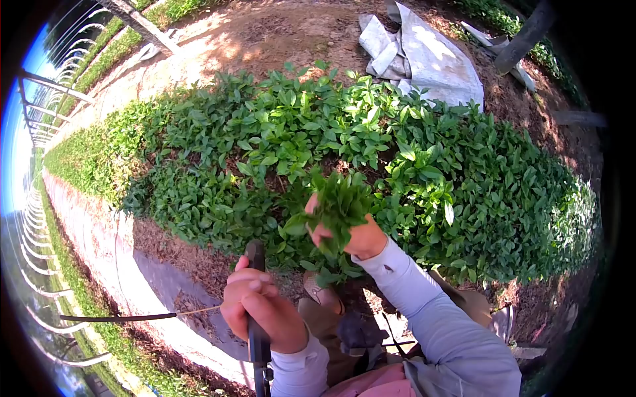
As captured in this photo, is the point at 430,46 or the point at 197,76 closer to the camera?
the point at 430,46

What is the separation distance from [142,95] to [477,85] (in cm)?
206.2

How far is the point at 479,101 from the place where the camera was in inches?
23.37

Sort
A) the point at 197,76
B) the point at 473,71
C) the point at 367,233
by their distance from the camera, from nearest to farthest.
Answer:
the point at 367,233, the point at 473,71, the point at 197,76

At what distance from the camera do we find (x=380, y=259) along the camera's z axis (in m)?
0.278

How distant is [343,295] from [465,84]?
3.484ft

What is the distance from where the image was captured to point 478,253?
0.493 m

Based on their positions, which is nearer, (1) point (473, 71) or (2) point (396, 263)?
(2) point (396, 263)

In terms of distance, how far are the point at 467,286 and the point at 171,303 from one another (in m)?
1.483

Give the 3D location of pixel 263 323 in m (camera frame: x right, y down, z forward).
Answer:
(-0.038, 0.113, 0.155)

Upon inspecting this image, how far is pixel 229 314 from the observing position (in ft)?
0.502

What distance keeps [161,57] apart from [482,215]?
2097 mm

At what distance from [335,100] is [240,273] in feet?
1.741

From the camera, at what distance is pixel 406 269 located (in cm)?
28.3

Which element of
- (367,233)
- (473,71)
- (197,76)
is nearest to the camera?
(367,233)

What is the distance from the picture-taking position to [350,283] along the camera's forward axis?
0.745 meters

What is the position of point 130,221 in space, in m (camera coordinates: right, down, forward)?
(-1.214, 0.170, 1.020)

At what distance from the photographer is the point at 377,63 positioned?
65.0 centimetres

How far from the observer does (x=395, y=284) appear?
292 mm

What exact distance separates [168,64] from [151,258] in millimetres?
1292

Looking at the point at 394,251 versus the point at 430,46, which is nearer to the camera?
the point at 394,251

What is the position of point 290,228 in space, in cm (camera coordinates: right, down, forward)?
(-1.8, 3.7, 24.3)

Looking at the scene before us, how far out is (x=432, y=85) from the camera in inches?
24.79
